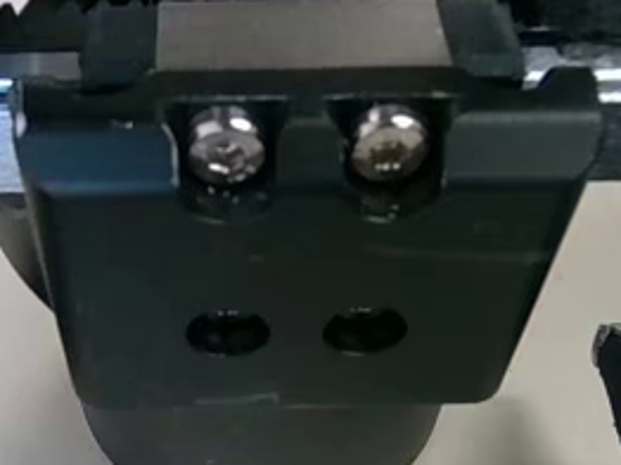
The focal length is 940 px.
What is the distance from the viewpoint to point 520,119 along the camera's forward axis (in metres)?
0.057

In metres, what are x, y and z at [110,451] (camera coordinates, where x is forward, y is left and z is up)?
(0.104, 0.023, -0.025)

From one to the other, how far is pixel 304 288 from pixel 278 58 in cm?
1.5

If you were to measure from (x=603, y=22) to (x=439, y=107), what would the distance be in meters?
0.017

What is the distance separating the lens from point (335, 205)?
5.8cm

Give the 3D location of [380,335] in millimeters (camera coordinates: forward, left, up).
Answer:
(67, -5, -7)

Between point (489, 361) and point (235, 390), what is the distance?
19mm

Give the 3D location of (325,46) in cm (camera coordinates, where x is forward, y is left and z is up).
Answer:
(5.9, -0.1, 1.1)

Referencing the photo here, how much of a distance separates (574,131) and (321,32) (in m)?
0.016

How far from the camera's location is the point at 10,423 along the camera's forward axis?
0.360 ft

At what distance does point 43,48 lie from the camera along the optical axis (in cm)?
6.5

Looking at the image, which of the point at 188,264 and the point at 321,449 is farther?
the point at 321,449

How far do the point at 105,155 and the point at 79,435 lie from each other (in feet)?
0.213

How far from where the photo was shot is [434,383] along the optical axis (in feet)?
0.234

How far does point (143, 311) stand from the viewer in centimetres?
6.2

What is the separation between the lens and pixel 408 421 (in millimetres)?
94

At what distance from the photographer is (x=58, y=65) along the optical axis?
0.209ft

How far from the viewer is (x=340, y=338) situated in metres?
0.067

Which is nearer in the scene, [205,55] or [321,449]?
[205,55]
